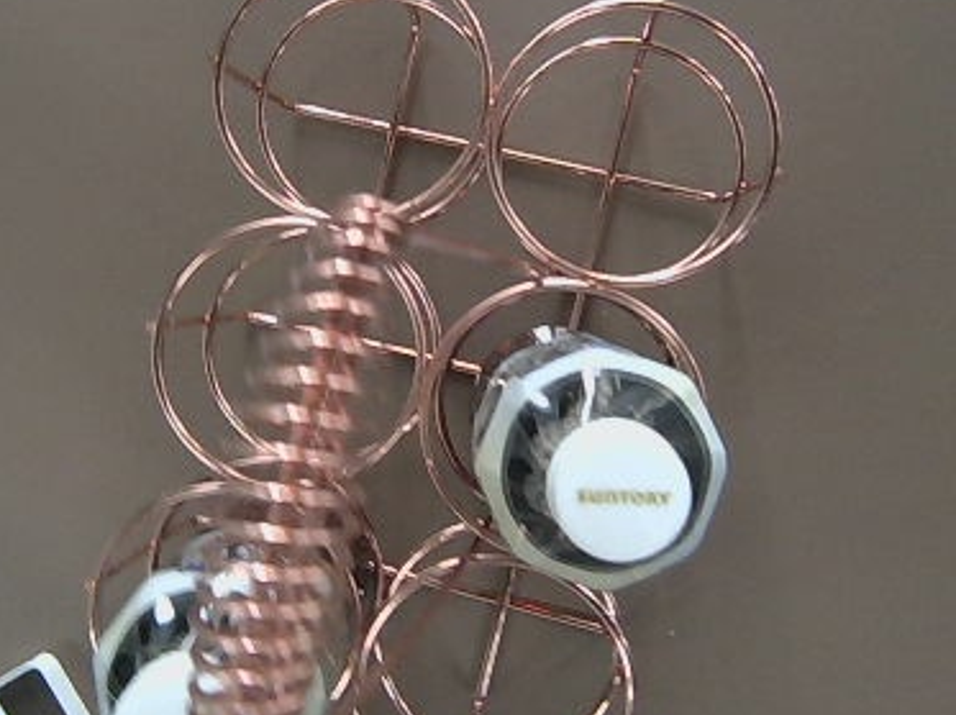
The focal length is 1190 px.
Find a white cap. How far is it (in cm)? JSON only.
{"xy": [618, 483], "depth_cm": 29.8}
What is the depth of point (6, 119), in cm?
50.3
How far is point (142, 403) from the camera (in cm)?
49.7
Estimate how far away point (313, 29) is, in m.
0.486
